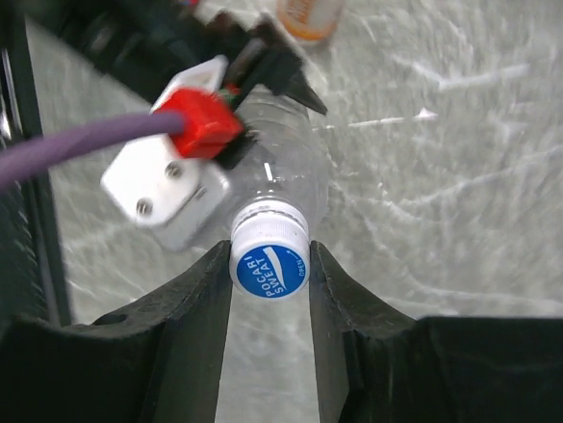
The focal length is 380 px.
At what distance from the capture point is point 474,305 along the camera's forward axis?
1.452 feet

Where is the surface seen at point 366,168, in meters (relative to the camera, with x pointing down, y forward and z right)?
(-0.048, 0.419, 0.094)

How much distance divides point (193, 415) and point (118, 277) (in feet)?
1.243

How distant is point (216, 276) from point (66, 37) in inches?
5.44

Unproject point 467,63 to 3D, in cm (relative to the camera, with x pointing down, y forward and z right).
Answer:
(-16.2, 40.6, 20.3)

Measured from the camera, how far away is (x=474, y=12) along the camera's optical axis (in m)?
0.399

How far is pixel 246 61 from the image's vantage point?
170mm

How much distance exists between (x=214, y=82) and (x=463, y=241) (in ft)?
1.211

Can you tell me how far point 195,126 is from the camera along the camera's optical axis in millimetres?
108

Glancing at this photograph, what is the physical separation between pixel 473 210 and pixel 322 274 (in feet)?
1.256

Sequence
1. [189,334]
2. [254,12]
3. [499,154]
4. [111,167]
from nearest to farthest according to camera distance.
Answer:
[189,334], [111,167], [254,12], [499,154]

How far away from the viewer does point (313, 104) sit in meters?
0.252

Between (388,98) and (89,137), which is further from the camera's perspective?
(388,98)

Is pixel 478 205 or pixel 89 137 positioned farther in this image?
pixel 478 205

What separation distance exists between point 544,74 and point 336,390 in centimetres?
47.7

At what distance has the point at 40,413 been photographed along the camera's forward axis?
0.040 metres

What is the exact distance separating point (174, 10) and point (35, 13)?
0.191 feet

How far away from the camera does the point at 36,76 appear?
40.0 cm

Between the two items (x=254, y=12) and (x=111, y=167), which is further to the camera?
(x=254, y=12)

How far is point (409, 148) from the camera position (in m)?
0.417

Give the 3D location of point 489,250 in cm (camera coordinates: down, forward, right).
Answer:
(4.4, 43.4, 24.0)

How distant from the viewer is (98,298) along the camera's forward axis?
0.432 metres

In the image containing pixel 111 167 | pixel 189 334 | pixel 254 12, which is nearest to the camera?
pixel 189 334
